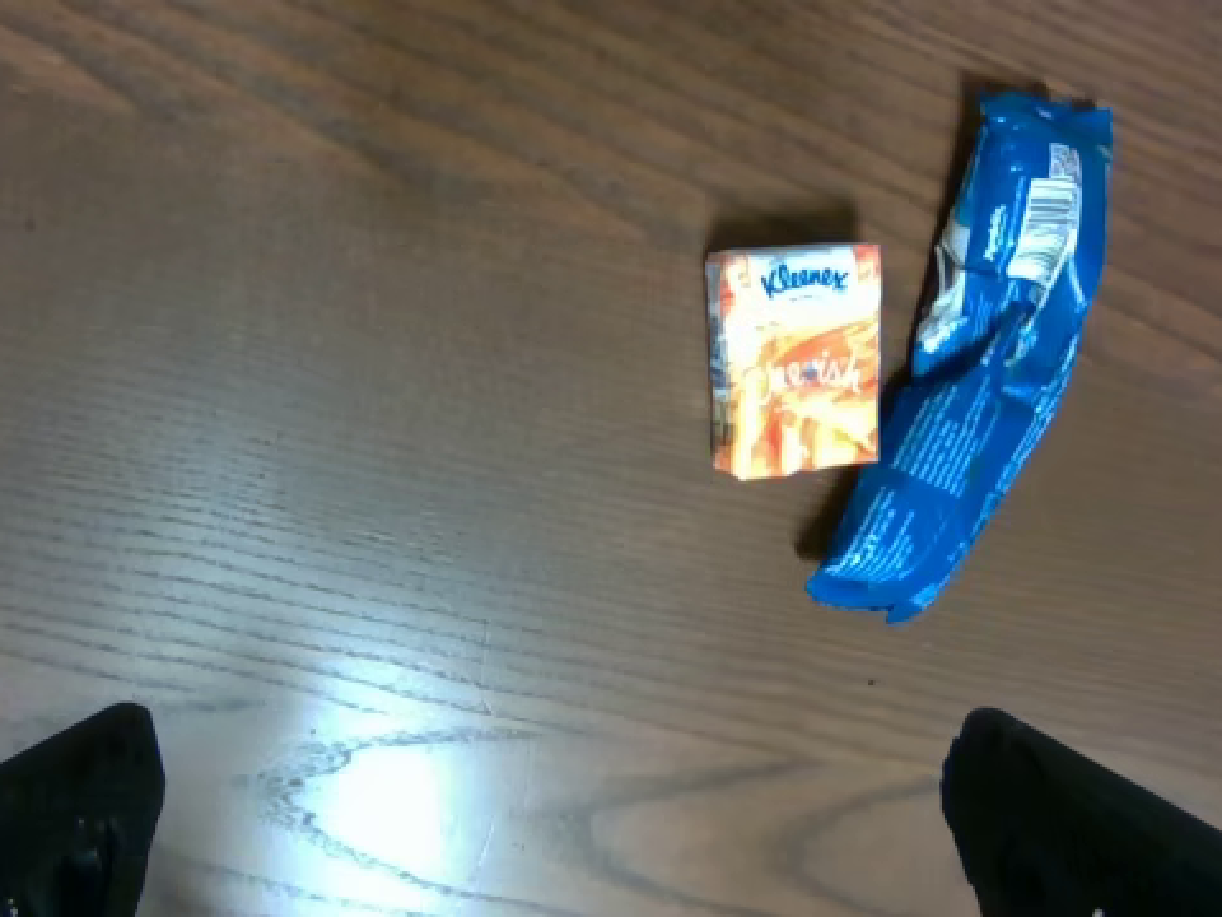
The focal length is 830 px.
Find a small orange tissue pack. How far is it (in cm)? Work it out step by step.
Position in the image: (793, 296)
Opposite edges: (793, 248), (793, 472)
Size in pixels = 472 - 248 = 224 px
Physical size ≈ 7.3 cm
Depth = focal length × physical size / size in pixels = 830 × 7.3 / 224 = 27.0 cm
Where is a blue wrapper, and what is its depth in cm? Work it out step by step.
Position in the image: (1027, 233)
Opposite edges: (888, 618), (1074, 108)
Size in pixels = √((1074 - 888)² + (618 - 108)²) = 543 px
Physical size ≈ 19.0 cm
Depth = focal length × physical size / size in pixels = 830 × 19.0 / 543 = 29.0 cm
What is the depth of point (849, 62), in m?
0.28
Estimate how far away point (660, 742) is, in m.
0.32
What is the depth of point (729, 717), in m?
0.33
